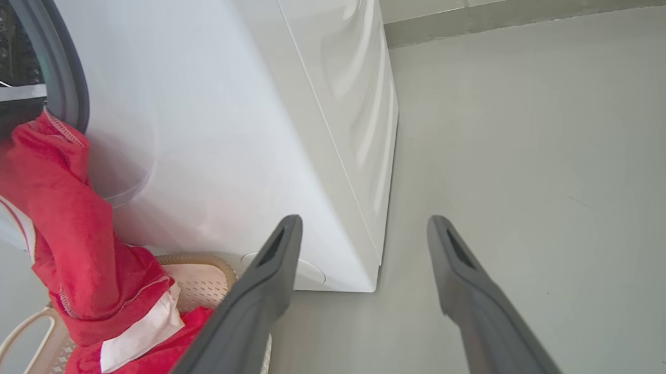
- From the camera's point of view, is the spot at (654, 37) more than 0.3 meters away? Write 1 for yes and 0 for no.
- 1
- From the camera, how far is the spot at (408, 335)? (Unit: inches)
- About 14.5 inches.
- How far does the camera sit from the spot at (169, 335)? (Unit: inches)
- The camera is 14.6 inches from the spot at (169, 335).
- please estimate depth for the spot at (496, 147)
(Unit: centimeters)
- The spot at (496, 147) sits about 51.4 centimeters away.
